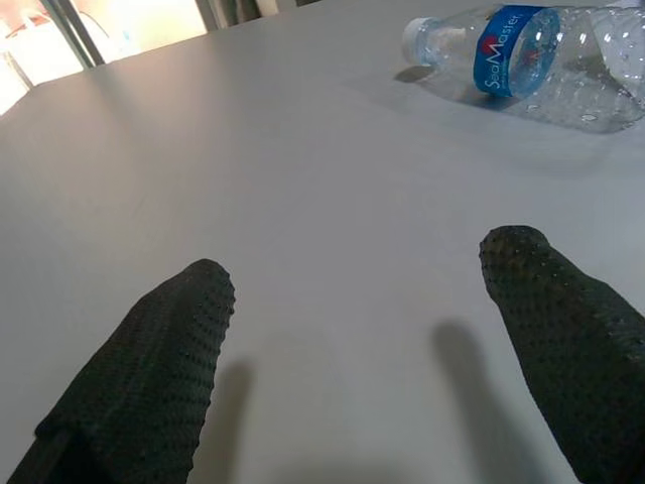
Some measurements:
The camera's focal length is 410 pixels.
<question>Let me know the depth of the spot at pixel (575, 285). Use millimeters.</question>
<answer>about 71 mm</answer>
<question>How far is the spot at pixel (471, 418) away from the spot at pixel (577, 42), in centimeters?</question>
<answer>about 19.7 cm</answer>
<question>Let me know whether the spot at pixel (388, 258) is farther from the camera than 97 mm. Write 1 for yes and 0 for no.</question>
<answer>1</answer>
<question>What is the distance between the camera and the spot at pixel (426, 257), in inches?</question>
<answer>about 6.5 in</answer>
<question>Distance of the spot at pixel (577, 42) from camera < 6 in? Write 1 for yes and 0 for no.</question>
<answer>0</answer>
